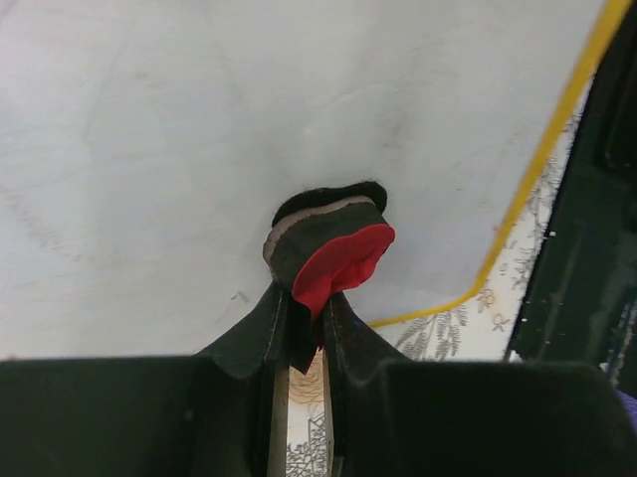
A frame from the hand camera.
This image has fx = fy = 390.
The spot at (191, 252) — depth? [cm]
approximately 12 cm
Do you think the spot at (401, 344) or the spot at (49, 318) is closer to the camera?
the spot at (49, 318)
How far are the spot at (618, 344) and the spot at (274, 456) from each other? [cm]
approximately 25 cm
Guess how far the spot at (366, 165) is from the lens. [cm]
approximately 11 cm
